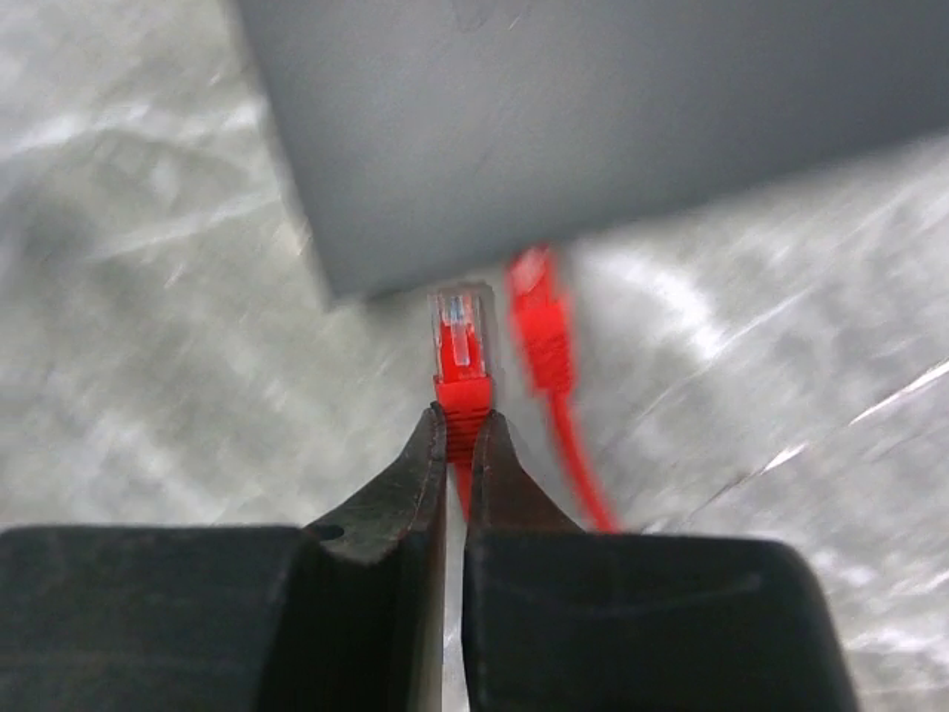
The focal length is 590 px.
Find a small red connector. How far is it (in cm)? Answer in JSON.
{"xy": [463, 378], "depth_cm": 14.0}
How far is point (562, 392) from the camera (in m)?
0.140
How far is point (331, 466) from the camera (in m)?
0.157
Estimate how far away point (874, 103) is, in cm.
13.1
